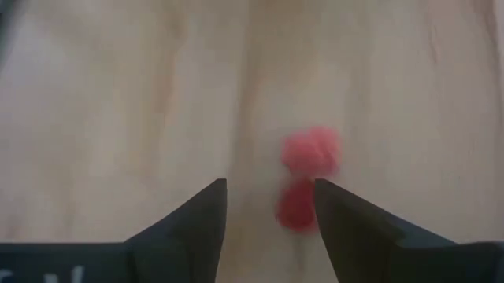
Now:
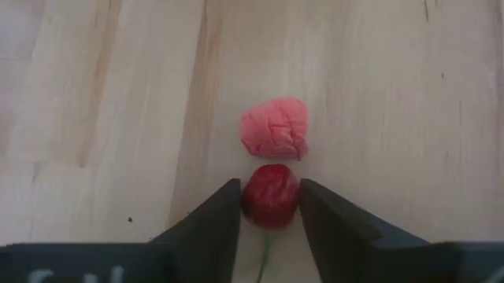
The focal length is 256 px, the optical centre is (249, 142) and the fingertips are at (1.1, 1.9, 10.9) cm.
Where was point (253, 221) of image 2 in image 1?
[286, 223]
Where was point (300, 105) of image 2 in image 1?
[331, 133]
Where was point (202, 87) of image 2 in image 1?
[246, 118]
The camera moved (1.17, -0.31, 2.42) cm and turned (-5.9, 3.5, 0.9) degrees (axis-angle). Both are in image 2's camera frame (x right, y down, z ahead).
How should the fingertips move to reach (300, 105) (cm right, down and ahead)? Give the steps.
In image 1: (331, 133)
Lens distortion: small
With the camera's turn undone = (331, 133) rotated by (5.9, -3.5, -0.9) degrees = (314, 106)
Disparity in x = 314 - 300 = 14 px
Pixels from centre = 314 - 249 = 65 px
Depth = (focal length · move right - pixels from centre · move ahead) / disparity = (256 · 1.17 - 65 · 2.42) / 14 = (299.52 - 157.3) / 14 = 142.22 / 14 = 10.2 cm
Right of the camera = (x - centre x) · depth / focal length = (300 - 249) · 10.2 / 256 = 2.0 cm
Down from the camera = (y - centre y) · depth / focal length = (105 - 142) · 10.2 / 256 = -1.5 cm
From the fingertips = (right, down, depth) - fingertips = (2.0, -1.5, 10.2) - (1.1, 1.9, 10.9) = (0.9, -3.4, -0.7) cm
If I closed now, would that point be between the fingertips? no
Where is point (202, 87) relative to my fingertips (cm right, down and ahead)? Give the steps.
In image 1: (246, 118)
Lens distortion: small
With the camera's turn undone = (246, 118) rotated by (5.9, -3.5, -0.9) degrees = (230, 91)
Disparity in x = 230 - 202 = 28 px
Pixels from centre = 230 - 249 = -19 px
Depth = (focal length · move right - pixels from centre · move ahead) / disparity = (256 · 1.17 - (-19) · 2.42) / 28 = (299.52 - (-45.98)) / 28 = 345.5 / 28 = 12.3 cm
Right of the camera = (x - centre x) · depth / focal length = (202 - 249) · 12.3 / 256 = -2.3 cm
Down from the camera = (y - centre y) · depth / focal length = (87 - 142) · 12.3 / 256 = -2.6 cm
From the fingertips = (right, down, depth) - fingertips = (-2.3, -2.6, 12.3) - (1.1, 1.9, 10.9) = (-3.4, -4.5, 1.4) cm
If I closed now, would that point be between the fingertips? no
